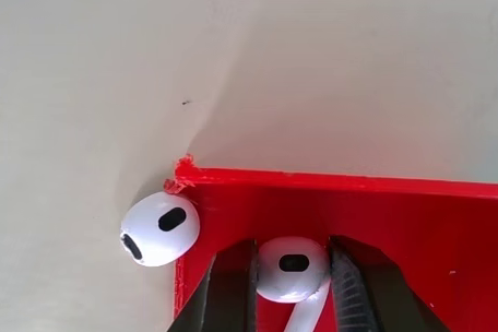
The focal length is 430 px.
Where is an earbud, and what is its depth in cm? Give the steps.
Position in the image: (161, 226)
Endpoints: (129, 251), (192, 204)
Span in the image = sqrt((192 - 129)**2 + (251 - 204)**2) = 79 px
Actual span ~ 1.8 cm
Depth = focal length * actual span / span in the image = 430 * 1.8 / 79 = 9.8 cm
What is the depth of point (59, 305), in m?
0.11
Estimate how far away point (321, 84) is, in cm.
10.8
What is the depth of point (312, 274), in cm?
9.6
